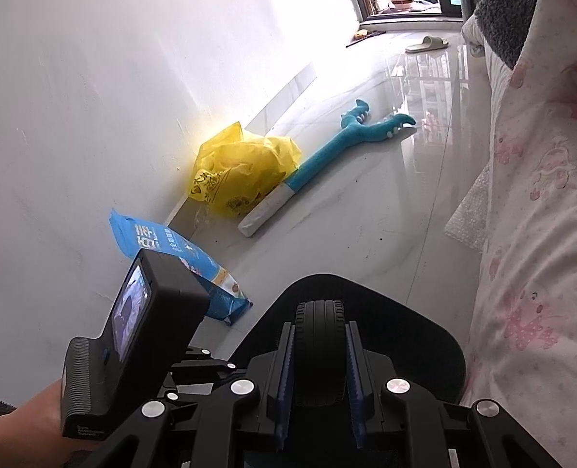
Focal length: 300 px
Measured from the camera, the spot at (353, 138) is 88.6 cm away.
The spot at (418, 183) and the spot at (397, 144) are 18.9 cm apart.
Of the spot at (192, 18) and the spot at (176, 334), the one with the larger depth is the spot at (192, 18).
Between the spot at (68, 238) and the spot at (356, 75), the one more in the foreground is the spot at (68, 238).
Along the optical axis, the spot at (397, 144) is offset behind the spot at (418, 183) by 12.3 cm.
